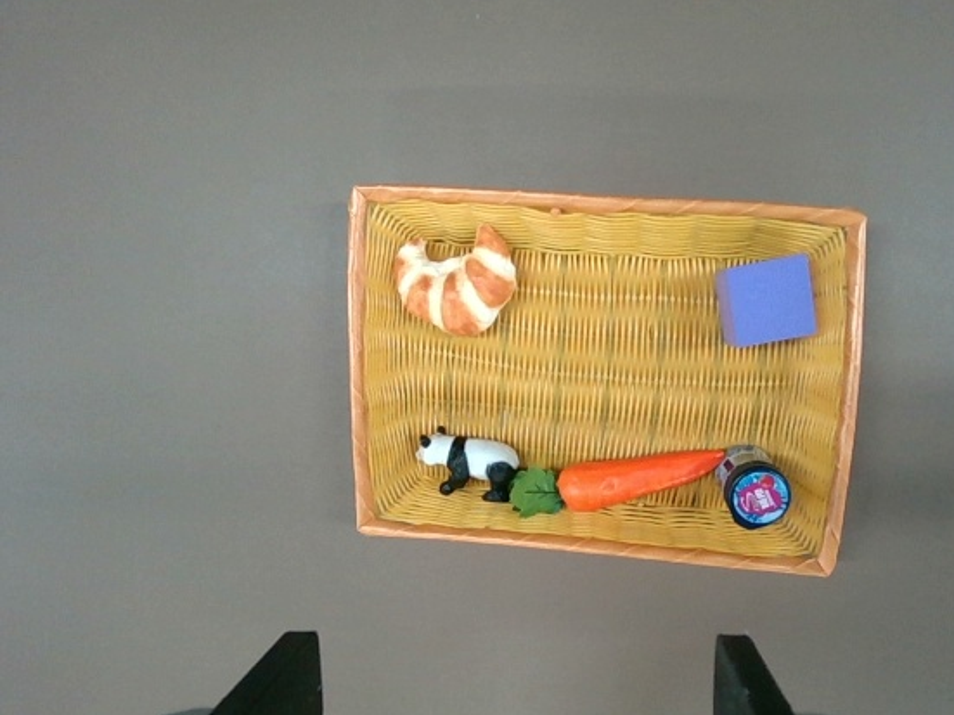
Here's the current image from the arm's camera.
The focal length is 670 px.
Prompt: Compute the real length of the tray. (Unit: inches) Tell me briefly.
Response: Best guess, 15.7 inches.

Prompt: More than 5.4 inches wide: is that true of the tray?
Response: Yes

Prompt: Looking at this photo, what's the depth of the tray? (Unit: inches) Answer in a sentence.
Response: It's roughly 21.7 inches from the lens.

